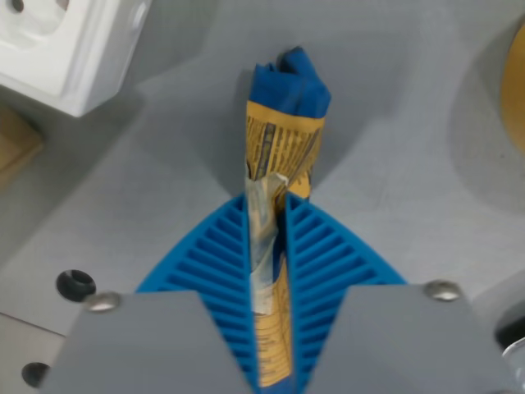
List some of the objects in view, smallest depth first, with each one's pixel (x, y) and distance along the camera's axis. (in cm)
white power socket: [70, 57], 14.7 cm
brown cardboard box: [19, 143], 19.0 cm

